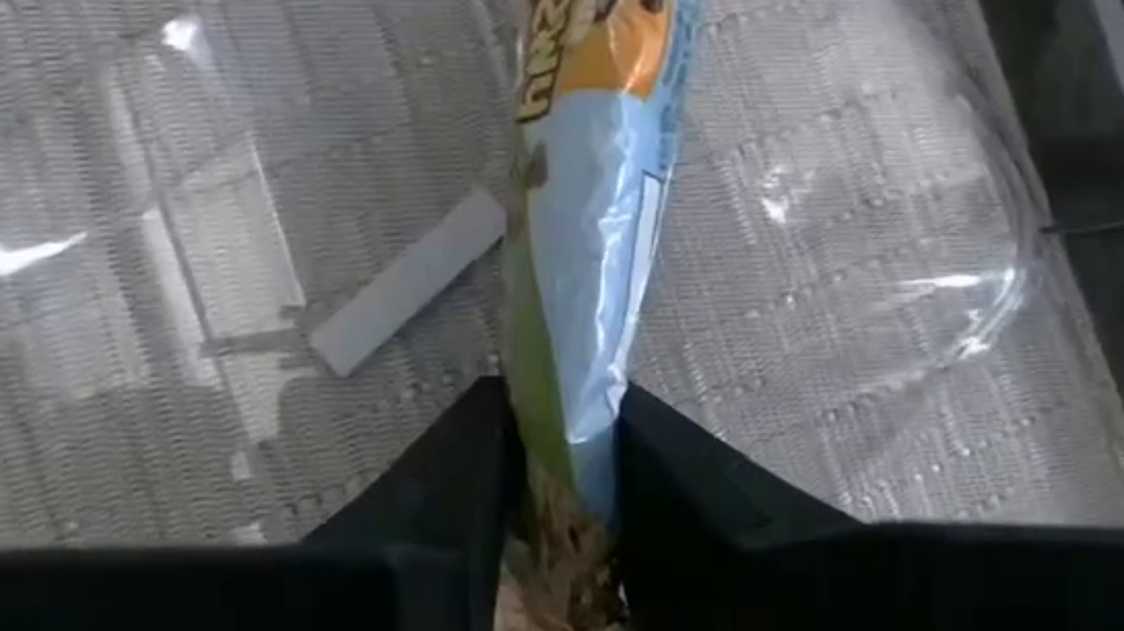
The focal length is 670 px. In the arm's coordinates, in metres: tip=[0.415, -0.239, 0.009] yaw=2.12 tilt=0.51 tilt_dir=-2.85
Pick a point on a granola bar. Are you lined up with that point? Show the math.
Granola bar: pixel (599, 223)
Where the gripper would land: (546, 401)
Offset right in the image ≈ -0.002 m
Offset up in the image ≈ 0.022 m
Image right, in the arm's axes = (cos(yaw), sin(yaw)) = (cos(2.12), sin(2.12)) = (-0.522, 0.853)
Image up, in the arm's axes = (-sin(yaw), cos(yaw)) = (-0.853, -0.522)
Move = offset right * image right + offset up * image up = -0.002 * (-0.522, 0.853) + 0.022 * (-0.853, -0.522) = (-0.018, -0.013) m
Target = tip + move = (0.415, -0.239) + (-0.018, -0.013) = (0.397, -0.252) m
Length of the move = sqrt((-0.018)^2 + (-0.013)^2) = 0.022 m
Lined up (within 0.02 m)? 0.022 >= 0.02, so no
